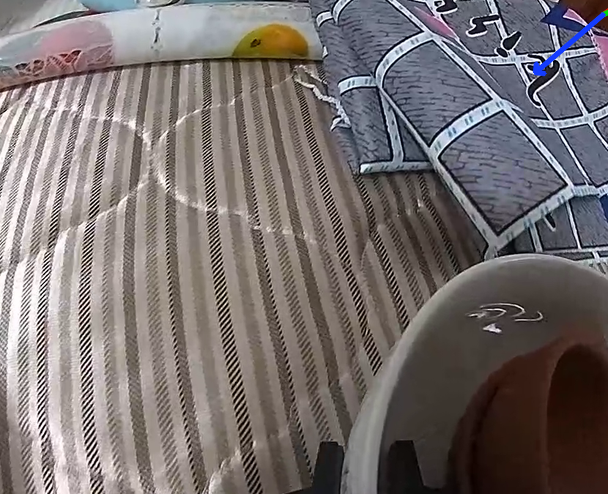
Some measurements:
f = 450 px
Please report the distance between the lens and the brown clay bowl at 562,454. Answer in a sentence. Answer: The distance from the camera to the brown clay bowl at 562,454 is 0.103 m.
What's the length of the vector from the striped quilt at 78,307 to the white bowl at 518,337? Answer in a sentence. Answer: The distance separating the striped quilt at 78,307 and the white bowl at 518,337 is roughly 0.141 m.
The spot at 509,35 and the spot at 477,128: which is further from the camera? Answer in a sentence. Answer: Between the spot at 477,128 and the spot at 509,35, the one that lies farther from the camera is the spot at 509,35.
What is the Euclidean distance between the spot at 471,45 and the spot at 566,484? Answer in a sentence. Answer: The distance of the spot at 471,45 from the spot at 566,484 is about 0.203 m.
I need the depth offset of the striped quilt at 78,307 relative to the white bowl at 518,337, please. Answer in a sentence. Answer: The depth offset of the striped quilt at 78,307 relative to the white bowl at 518,337 is 0.022 m.
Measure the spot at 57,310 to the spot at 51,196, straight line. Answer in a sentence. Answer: The real-world distance between the spot at 57,310 and the spot at 51,196 is approximately 0.054 m.
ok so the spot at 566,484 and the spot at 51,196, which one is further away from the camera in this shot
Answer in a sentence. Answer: Given the spot at 566,484 and the spot at 51,196, the farther one from the lens is the spot at 51,196.
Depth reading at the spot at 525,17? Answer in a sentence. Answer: The estimated depth of the spot at 525,17 from the camera is 0.214 m.
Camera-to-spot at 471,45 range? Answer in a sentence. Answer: Judging by eye, the spot at 471,45 is 0.204 m from the camera.
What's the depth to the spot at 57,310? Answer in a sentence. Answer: The distance between the camera and the spot at 57,310 comes out to 0.137 m.
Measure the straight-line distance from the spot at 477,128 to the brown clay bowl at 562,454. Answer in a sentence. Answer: As the crow flies, the spot at 477,128 to the brown clay bowl at 562,454 is 0.114 m.
